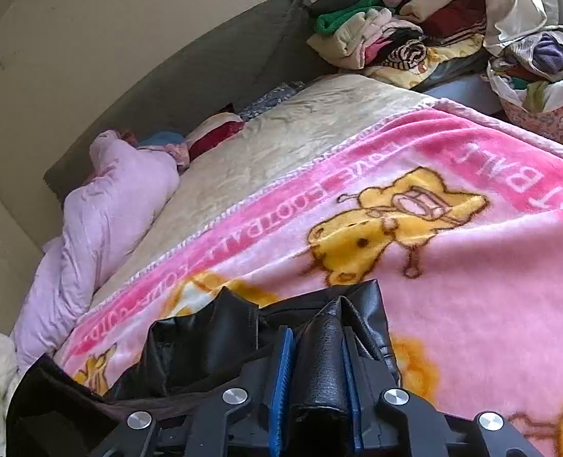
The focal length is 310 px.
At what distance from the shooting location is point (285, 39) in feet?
5.14

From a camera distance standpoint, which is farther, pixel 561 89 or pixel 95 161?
pixel 95 161

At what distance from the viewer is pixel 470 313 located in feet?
0.66

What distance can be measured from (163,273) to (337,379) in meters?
0.57

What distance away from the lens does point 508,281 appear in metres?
0.20

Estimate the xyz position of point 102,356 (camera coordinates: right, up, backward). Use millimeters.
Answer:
(-340, -224, -477)

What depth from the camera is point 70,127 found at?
182.1 cm

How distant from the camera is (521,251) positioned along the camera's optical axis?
20.3 centimetres

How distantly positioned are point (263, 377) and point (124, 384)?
36.0 centimetres

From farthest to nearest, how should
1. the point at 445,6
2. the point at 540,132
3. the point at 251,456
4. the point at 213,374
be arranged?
the point at 445,6, the point at 540,132, the point at 213,374, the point at 251,456

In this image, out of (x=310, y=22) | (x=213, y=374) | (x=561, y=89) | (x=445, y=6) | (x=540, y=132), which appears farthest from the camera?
(x=310, y=22)

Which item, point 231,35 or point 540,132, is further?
point 231,35

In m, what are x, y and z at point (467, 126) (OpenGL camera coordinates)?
(0.283, 0.169, -0.410)

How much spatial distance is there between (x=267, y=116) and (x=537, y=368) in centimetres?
136.8

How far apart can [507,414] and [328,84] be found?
4.529 feet

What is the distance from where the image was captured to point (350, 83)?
109.4 cm

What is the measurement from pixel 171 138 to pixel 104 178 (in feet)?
1.90

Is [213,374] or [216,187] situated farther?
[216,187]

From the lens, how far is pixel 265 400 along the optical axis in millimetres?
73

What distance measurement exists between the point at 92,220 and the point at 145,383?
0.69 meters

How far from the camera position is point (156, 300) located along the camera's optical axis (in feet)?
1.64

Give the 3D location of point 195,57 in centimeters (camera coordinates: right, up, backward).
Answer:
(-53.4, 101.9, -162.5)

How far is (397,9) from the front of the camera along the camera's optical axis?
1118 millimetres
